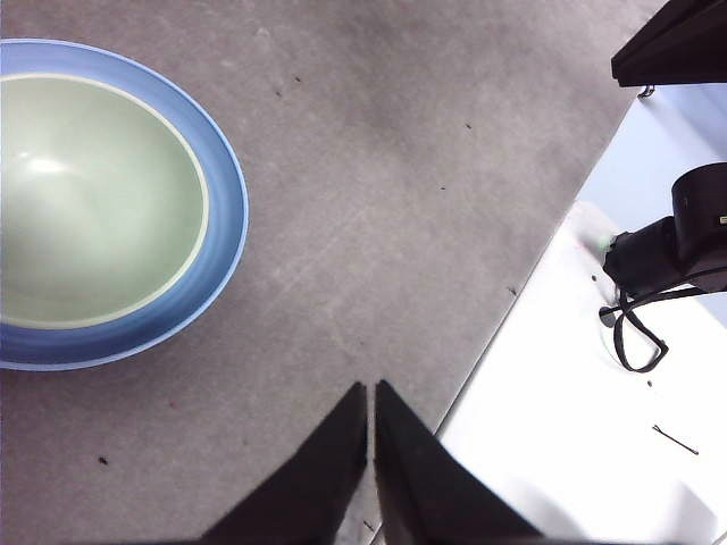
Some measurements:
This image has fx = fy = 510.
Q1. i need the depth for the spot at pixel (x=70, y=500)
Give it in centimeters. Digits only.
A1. 26.3

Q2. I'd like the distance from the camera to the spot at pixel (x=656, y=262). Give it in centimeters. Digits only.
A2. 43.9

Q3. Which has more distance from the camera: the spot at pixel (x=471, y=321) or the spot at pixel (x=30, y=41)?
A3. spot at pixel (x=471, y=321)

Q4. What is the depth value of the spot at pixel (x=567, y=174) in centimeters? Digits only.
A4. 52.5

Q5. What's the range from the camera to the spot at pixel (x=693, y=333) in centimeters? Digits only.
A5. 52.4

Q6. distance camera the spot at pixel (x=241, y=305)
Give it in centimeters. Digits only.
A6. 33.5

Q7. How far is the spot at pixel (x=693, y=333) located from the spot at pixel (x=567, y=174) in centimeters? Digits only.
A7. 20.5

